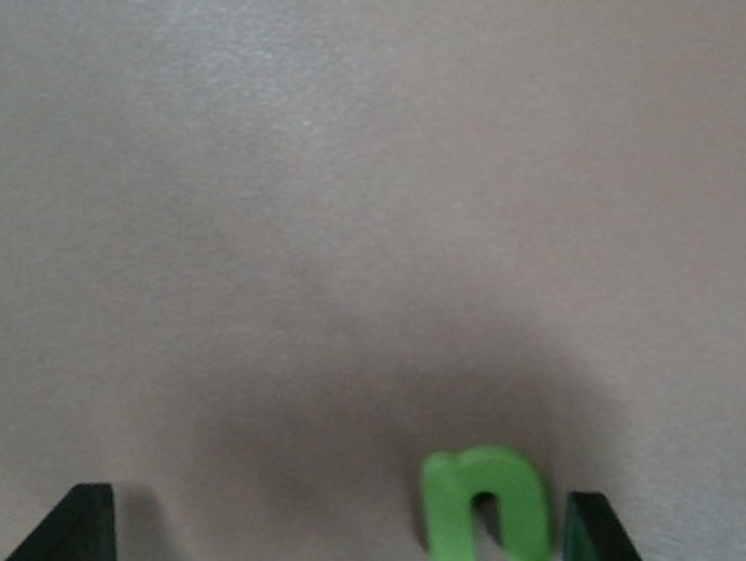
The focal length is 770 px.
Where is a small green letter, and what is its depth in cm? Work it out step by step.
Position in the image: (486, 471)
Endpoints: (424, 520), (548, 506)
Size in the image = √((548 − 424)² + (520 − 506)²) = 125 px
Actual size ≈ 2.4 cm
Depth = focal length × actual size ÷ size in the image = 770 × 2.4 ÷ 125 = 14.8 cm
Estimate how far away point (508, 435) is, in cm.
15.6
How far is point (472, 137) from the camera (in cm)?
15.8
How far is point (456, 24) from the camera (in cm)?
15.9
